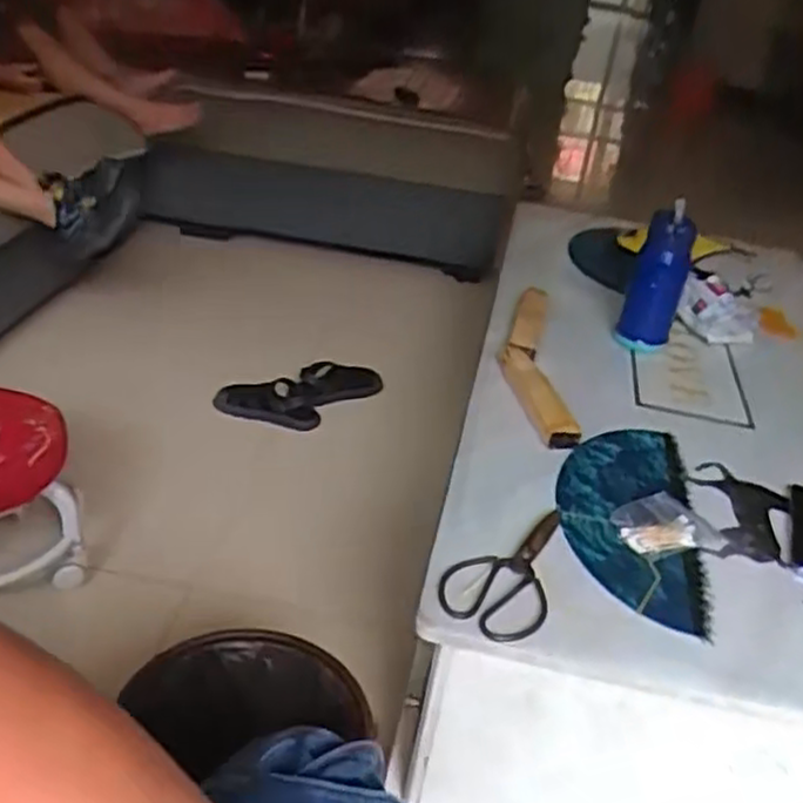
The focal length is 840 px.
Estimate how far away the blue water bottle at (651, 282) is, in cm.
123.2
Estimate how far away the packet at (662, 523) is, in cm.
90.3
